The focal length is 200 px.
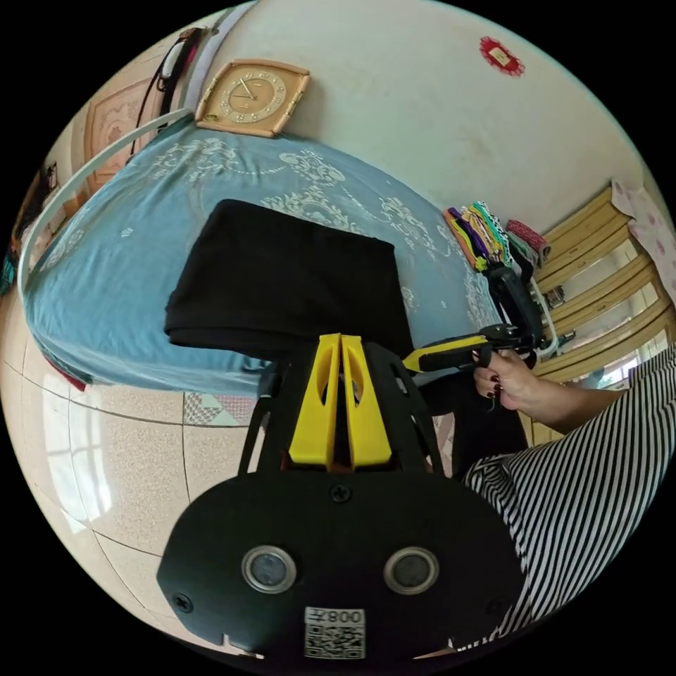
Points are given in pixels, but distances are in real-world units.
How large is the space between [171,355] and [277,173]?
73.3 cm

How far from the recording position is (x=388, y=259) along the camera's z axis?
0.57 meters

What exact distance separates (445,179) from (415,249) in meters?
1.00

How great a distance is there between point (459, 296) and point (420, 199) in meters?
0.89

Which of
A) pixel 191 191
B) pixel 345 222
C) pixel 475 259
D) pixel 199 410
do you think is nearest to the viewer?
pixel 191 191

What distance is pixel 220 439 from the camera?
2.754ft

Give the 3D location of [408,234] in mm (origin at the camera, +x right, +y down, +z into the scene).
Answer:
(317, -510, 815)

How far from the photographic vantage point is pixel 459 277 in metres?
0.94

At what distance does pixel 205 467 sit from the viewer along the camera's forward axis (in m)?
0.75

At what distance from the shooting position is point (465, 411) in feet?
2.12

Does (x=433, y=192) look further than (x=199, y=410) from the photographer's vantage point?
Yes

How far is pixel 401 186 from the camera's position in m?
1.07

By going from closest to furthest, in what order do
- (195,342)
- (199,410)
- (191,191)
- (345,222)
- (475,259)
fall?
(195,342) → (191,191) → (345,222) → (199,410) → (475,259)

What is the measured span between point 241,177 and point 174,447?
1213 mm

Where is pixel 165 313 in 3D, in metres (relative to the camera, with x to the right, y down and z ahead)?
(-0.294, -0.052, 0.255)

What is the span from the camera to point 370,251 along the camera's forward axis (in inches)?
20.90

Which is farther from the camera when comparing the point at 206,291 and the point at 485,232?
the point at 485,232

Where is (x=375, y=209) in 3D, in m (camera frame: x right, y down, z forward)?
(0.159, -0.603, 0.763)

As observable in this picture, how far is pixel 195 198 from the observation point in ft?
1.24

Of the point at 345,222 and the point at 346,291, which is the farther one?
the point at 345,222

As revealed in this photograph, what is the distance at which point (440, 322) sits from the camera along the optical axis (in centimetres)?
67.2

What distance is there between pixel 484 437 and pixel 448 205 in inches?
68.03

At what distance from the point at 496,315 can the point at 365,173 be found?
114.3 centimetres
